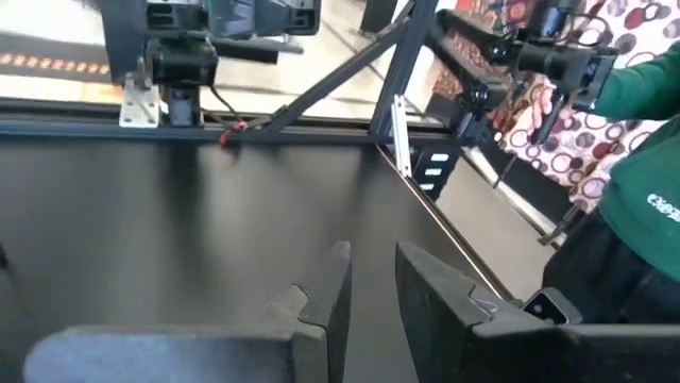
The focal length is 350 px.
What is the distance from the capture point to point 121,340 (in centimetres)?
3.4

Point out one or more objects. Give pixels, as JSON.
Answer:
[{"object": "green sleeve", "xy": [641, 89]}]

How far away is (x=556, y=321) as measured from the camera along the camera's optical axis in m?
0.397

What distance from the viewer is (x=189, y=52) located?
18.80 inches

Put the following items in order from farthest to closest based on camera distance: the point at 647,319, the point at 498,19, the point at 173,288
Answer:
the point at 498,19, the point at 647,319, the point at 173,288

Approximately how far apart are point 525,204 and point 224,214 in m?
2.429

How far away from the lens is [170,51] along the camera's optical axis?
1.529 feet

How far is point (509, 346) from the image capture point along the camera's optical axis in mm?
45

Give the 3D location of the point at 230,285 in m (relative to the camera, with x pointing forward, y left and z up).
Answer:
(0.374, 0.123, -0.099)

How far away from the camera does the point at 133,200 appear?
434 millimetres

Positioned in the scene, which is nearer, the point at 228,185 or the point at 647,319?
the point at 228,185

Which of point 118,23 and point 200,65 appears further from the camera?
point 118,23

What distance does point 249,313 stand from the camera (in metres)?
0.354

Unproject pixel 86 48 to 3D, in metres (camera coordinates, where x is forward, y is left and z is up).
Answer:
(2.480, 1.870, 1.069)

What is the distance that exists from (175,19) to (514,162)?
257.2 centimetres

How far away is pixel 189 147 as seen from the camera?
556 millimetres

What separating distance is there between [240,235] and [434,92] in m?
3.065

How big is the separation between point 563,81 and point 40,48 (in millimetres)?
3074
